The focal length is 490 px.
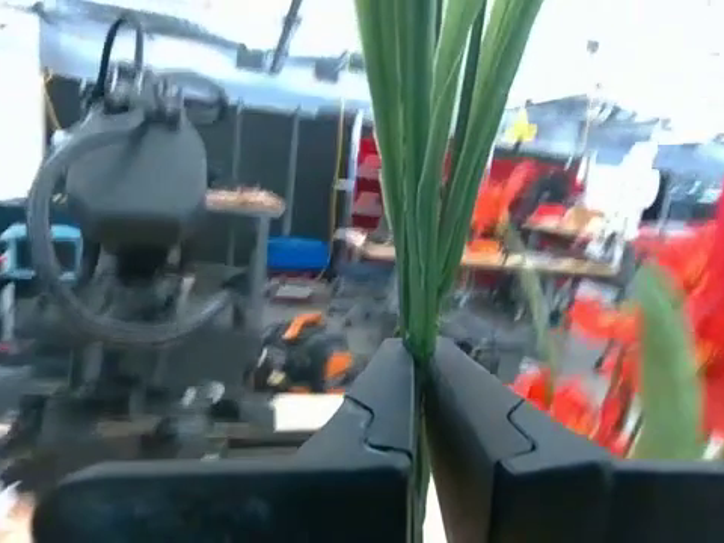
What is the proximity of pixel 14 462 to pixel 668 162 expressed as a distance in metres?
4.54

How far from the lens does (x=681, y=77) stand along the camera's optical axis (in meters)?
3.84

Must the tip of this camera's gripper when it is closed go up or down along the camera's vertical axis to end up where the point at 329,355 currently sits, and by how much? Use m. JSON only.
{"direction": "down", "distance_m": 0.271}

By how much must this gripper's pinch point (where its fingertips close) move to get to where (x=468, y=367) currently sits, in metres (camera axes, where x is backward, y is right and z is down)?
(0.020, 0.007, -0.002)

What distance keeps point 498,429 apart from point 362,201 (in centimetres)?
417.9

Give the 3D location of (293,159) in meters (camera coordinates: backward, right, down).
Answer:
(-4.130, -0.577, -0.946)

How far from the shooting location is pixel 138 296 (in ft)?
0.83

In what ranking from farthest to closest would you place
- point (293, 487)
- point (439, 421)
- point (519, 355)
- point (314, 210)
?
point (314, 210) → point (519, 355) → point (439, 421) → point (293, 487)

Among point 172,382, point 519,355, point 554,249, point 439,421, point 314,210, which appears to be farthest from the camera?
point 314,210

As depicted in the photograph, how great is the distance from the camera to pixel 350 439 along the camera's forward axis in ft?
0.20

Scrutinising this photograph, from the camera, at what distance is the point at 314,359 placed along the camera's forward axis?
164.5 cm

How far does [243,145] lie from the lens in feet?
13.33

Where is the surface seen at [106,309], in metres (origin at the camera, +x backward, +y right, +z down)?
(-0.243, -0.127, 0.019)

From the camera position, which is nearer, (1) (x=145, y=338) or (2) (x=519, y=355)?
(1) (x=145, y=338)

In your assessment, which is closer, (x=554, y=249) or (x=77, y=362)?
(x=77, y=362)

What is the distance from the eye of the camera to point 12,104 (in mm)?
4310

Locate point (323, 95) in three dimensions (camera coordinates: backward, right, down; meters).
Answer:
(-4.317, -0.338, -1.551)

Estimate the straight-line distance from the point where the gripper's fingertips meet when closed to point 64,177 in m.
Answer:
0.19

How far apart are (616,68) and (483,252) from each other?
2249 millimetres

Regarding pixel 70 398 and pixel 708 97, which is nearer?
pixel 70 398

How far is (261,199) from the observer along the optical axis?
2.57 m

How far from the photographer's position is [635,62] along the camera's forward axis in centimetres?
394.0

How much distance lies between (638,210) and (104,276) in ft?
12.09

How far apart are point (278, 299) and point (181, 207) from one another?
394.8 cm

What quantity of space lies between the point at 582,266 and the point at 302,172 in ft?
7.65

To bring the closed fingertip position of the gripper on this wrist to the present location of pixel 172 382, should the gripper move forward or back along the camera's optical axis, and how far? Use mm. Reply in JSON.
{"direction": "forward", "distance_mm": 124}

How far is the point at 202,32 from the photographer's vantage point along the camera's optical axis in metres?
4.22
